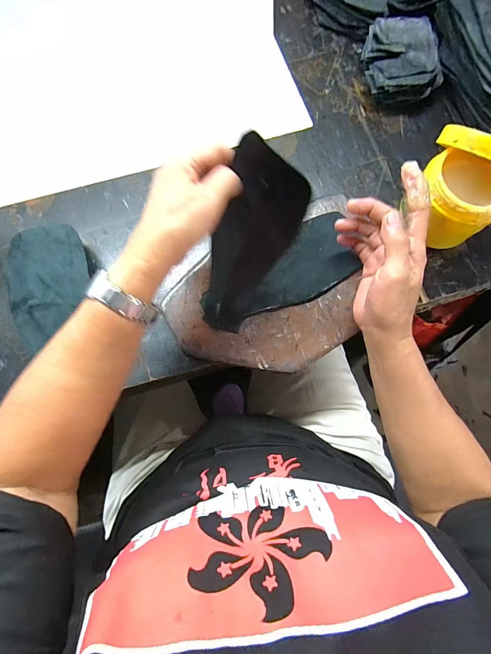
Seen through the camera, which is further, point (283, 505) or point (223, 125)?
point (223, 125)

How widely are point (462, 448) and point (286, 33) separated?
0.608m

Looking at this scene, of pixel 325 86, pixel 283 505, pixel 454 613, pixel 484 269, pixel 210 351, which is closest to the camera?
pixel 454 613

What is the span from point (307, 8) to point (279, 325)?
513 mm

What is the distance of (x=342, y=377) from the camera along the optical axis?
482 mm

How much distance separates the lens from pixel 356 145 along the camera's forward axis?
0.452 metres

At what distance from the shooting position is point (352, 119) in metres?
0.463

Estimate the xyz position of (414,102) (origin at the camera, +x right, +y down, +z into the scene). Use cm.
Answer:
(24.4, -32.4, 46.7)

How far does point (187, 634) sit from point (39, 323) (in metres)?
0.306

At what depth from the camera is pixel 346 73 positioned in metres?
0.480

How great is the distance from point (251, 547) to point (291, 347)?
0.201 meters

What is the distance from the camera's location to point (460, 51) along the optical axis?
434 millimetres

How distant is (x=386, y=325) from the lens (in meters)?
0.302

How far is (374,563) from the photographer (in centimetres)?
19.8

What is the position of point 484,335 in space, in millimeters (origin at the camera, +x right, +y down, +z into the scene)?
(820, 29, 1114)

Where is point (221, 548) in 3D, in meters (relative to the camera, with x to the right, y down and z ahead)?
(-0.016, 0.146, 0.216)

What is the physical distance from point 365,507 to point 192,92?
0.615 meters

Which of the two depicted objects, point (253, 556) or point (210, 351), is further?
point (210, 351)

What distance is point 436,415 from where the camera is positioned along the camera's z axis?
0.317 m

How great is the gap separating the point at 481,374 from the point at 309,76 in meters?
1.058

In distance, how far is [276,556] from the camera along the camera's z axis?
0.211 m

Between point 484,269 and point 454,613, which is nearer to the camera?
point 454,613

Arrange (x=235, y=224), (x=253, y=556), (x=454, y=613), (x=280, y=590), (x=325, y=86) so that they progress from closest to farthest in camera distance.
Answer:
1. (x=454, y=613)
2. (x=280, y=590)
3. (x=253, y=556)
4. (x=235, y=224)
5. (x=325, y=86)
